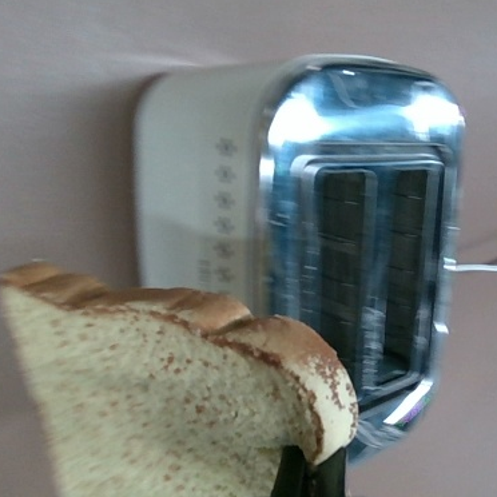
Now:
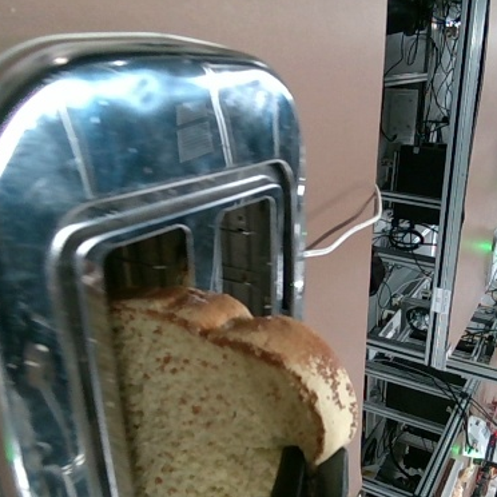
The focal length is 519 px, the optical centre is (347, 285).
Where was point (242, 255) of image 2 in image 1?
[406, 215]
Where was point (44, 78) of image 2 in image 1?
[303, 76]
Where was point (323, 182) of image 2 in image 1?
out of view
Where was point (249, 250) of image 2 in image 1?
[411, 211]
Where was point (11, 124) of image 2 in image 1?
[288, 96]
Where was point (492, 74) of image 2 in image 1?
out of view
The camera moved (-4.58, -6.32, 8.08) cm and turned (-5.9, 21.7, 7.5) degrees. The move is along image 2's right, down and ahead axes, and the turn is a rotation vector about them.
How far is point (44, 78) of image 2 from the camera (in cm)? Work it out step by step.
In image 1: (303, 76)
Lens distortion: small
With the camera's turn undone = (303, 76) rotated by (5.9, -21.7, -7.5) degrees = (42, 2)
Disparity in y = 2 - 78 = -76 px
Pixels from centre = 2 - 285 = -283 px
Depth = (focal length · move down - pixels from centre · move ahead) / disparity = (519 · (-6.32) - (-283) · 8.08) / (-76) = (-3280.08 - (-2286.64)) / (-76) = -993.44 / (-76) = 13.1 cm
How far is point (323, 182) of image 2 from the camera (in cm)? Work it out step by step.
In image 1: out of view, so can't triangulate
Depth by eye ≈ 63.9 cm
